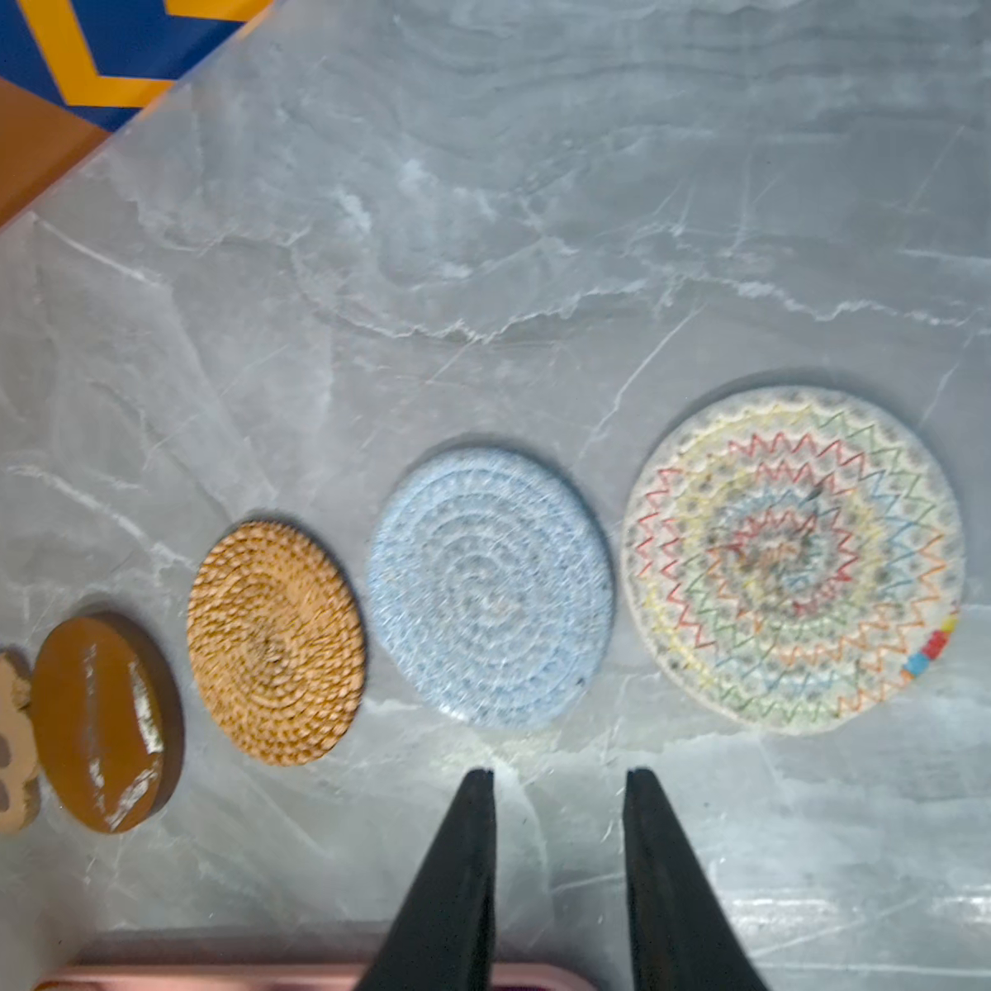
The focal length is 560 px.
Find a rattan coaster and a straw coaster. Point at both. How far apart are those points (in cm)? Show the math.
Rattan coaster: pixel (794, 521), depth: about 18.1 cm
Straw coaster: pixel (276, 624), depth: about 26.0 cm
Difference across the image: about 21.6 cm
Depth difference = 26.0 - 18.1 = 7.9 cm
Total distance = sqrt(difference across the image^2 + depth difference^2) = sqrt(21.6^2 + 7.9^2) = 23.0 cm
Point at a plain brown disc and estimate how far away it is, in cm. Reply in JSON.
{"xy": [105, 704], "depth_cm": 29.3}
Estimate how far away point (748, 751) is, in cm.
19.4
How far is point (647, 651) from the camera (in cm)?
20.4
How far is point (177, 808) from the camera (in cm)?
29.5
